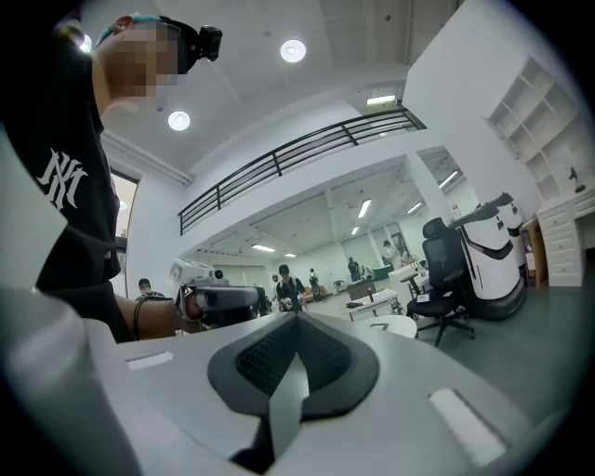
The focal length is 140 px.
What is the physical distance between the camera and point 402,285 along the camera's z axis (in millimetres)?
3420

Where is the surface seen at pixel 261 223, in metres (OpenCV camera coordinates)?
(-0.831, -0.433, 3.225)

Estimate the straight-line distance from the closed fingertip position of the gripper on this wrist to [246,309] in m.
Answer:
0.11

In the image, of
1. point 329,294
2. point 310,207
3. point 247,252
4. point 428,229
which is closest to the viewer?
point 428,229

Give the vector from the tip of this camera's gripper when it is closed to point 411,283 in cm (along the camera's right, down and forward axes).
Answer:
(129.9, 41.1, 119.9)

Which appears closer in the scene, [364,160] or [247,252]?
[364,160]

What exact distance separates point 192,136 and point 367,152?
405.6 cm

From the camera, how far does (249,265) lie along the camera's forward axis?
5.85 metres

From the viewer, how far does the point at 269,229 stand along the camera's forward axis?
3661 mm

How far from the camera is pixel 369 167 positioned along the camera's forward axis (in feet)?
6.47

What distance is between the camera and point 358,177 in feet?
7.06

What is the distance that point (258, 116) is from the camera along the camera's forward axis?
2.75 m

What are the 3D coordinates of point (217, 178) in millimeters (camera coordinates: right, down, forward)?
(-2080, -1666, 3189)

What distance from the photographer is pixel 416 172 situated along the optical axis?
1741mm

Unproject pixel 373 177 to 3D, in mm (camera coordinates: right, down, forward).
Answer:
(1646, -1408, 2677)

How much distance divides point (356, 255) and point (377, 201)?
2.54m

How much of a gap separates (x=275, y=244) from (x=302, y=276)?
2.24m

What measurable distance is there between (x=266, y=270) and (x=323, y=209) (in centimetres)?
447.9

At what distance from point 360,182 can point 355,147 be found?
902mm

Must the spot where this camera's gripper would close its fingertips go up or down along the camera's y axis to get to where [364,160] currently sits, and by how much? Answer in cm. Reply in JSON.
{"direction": "up", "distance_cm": 136.1}

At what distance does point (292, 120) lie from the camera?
2855mm

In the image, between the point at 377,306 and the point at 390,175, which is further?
the point at 390,175

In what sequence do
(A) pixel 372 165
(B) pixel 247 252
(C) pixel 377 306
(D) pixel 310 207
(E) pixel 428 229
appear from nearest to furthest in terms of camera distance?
(E) pixel 428 229 → (C) pixel 377 306 → (A) pixel 372 165 → (D) pixel 310 207 → (B) pixel 247 252

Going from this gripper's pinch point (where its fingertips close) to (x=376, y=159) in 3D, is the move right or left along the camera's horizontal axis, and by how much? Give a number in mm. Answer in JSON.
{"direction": "right", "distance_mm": 1281}

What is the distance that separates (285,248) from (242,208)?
11.823ft

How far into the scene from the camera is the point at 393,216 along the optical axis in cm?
545.7

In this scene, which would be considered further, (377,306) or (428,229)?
(377,306)
